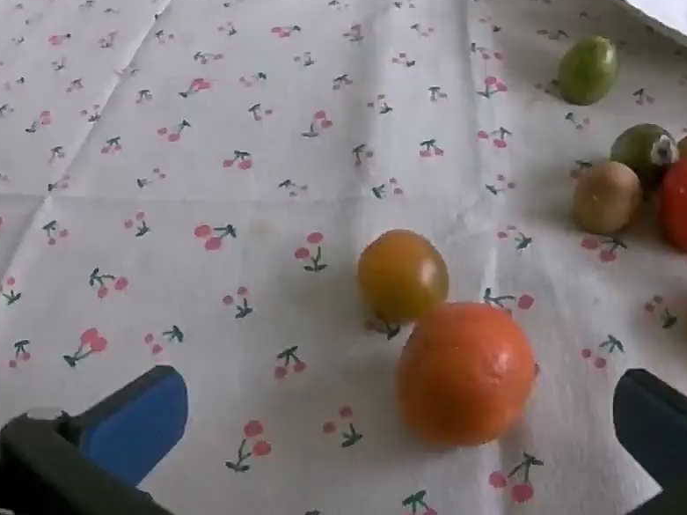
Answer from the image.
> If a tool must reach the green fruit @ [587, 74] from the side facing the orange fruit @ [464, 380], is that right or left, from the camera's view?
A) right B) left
B
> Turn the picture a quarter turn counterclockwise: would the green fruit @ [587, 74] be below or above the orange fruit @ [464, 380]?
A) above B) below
A
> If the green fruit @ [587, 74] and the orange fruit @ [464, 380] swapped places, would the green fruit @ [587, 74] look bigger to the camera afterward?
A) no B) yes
B
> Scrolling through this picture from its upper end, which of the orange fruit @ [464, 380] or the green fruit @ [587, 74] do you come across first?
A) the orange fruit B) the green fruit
B
